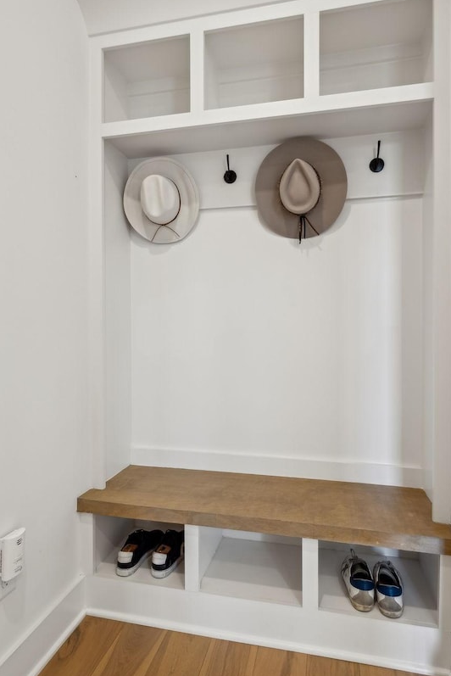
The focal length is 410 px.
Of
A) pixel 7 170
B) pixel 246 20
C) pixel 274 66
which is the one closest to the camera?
pixel 7 170

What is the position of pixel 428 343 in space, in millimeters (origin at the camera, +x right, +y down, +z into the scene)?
(777, 22, 1532)

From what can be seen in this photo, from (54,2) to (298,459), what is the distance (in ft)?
6.50

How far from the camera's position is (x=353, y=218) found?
1734 mm

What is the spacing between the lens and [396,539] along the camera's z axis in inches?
50.9

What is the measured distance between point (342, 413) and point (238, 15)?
1623mm

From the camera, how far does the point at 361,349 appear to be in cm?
174

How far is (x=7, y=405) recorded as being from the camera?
47.9 inches

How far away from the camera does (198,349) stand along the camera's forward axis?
6.30 feet

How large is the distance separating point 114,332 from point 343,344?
101 cm

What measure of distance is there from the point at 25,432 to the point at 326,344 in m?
1.21

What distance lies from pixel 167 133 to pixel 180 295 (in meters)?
0.69

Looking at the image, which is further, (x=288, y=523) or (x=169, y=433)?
(x=169, y=433)

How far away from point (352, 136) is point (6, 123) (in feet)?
4.28

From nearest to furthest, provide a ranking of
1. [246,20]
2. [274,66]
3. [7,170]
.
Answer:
[7,170] < [246,20] < [274,66]

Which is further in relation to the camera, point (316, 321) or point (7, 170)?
point (316, 321)

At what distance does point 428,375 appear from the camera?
154 cm

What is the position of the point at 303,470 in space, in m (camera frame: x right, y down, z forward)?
(0.34, 0.58, 1.79)

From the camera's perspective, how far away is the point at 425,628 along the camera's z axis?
1.30 m

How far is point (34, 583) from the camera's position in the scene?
133 cm

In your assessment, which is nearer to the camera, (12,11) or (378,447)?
(12,11)

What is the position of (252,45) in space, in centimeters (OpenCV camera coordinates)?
(11, -120, 164)

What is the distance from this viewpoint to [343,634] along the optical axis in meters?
1.35
